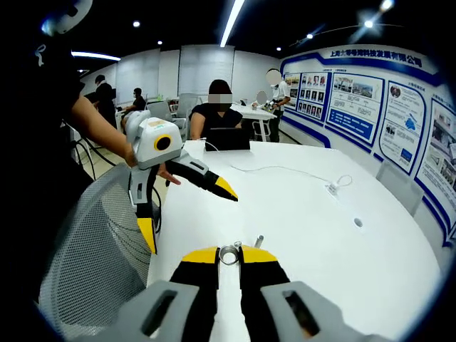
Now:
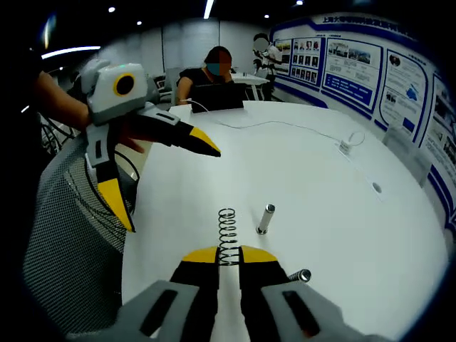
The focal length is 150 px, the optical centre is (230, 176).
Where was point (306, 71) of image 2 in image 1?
[311, 106]
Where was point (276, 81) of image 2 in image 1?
[283, 115]
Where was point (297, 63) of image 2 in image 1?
[304, 98]
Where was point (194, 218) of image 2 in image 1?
[207, 240]
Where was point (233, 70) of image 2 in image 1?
[243, 102]
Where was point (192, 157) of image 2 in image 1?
[206, 194]
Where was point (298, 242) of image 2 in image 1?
[280, 262]
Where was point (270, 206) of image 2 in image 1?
[260, 236]
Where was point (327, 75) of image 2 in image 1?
[331, 110]
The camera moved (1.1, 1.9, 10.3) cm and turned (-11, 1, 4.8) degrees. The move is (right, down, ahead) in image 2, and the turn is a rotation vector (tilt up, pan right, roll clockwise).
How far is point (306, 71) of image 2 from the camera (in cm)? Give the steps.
Same point in image 1: (311, 106)
Lens distortion: too large to triangulate
Depth ≈ 225.6 cm
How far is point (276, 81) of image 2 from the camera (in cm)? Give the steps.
Same point in image 1: (283, 115)
Lens distortion: too large to triangulate
Depth ≈ 353.9 cm
